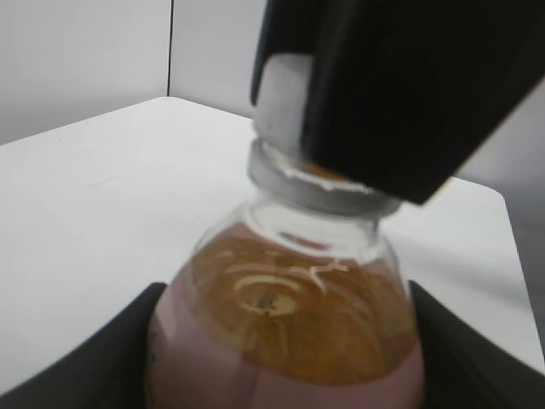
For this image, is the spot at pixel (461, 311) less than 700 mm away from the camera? yes
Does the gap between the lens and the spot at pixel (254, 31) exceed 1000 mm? no
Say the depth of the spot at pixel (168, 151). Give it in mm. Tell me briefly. The depth of the spot at pixel (168, 151) is 506 mm.
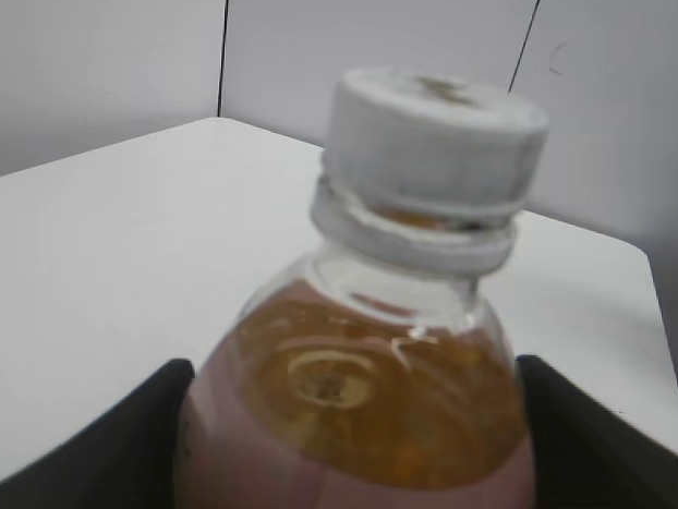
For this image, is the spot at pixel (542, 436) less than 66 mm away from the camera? no
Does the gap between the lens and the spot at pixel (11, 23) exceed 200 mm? yes
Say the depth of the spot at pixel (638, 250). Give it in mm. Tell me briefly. The depth of the spot at pixel (638, 250) is 564 mm.
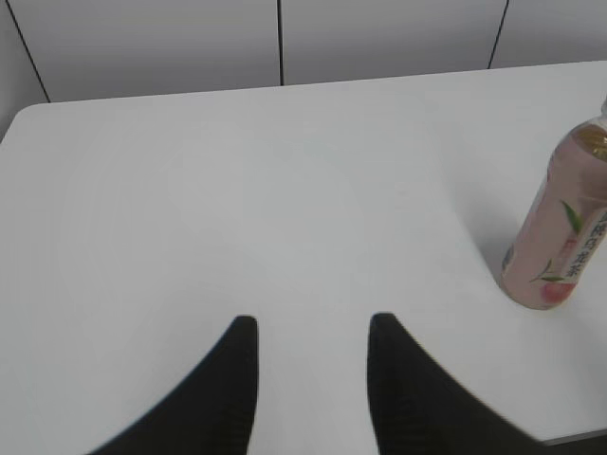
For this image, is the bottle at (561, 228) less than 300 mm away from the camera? no
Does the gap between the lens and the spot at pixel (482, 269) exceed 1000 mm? no
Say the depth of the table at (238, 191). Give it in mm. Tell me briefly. The depth of the table at (238, 191) is 544 mm.
